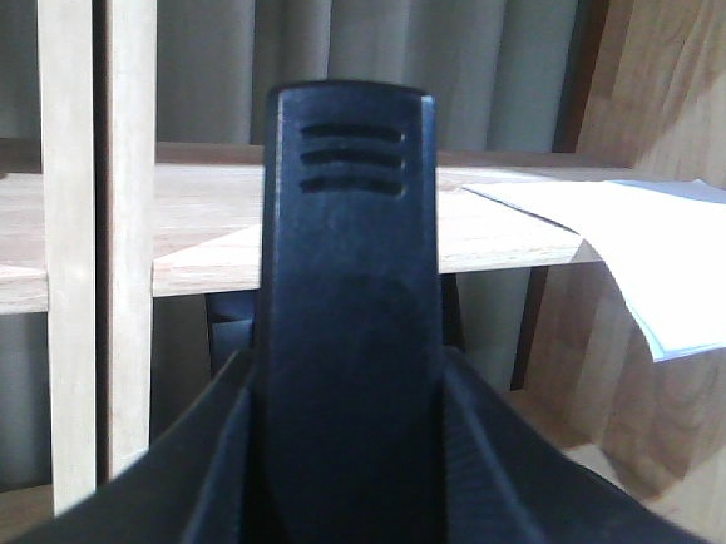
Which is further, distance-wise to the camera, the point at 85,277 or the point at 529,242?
the point at 529,242

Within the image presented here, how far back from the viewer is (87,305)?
0.840 ft

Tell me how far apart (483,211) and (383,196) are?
34.8cm

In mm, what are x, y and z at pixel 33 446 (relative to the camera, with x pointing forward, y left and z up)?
(660, 346, -183)

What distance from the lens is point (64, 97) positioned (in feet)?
0.726

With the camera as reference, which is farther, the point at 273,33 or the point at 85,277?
the point at 273,33

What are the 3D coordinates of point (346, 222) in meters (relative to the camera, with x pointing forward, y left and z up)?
(0.101, 0.003, 0.008)

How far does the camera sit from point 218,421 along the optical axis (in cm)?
9.1

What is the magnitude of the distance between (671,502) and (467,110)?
0.503 m

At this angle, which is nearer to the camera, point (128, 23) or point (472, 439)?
point (472, 439)

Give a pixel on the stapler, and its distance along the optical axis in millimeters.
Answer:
[349, 212], 102 millimeters

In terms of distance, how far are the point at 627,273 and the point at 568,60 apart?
0.503 m

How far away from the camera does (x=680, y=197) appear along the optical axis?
550 mm

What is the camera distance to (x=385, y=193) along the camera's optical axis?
0.336ft

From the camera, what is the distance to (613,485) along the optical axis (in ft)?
2.345

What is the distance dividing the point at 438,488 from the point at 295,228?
47 mm

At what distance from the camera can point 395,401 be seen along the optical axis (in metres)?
0.099

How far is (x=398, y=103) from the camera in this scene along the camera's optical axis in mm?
104
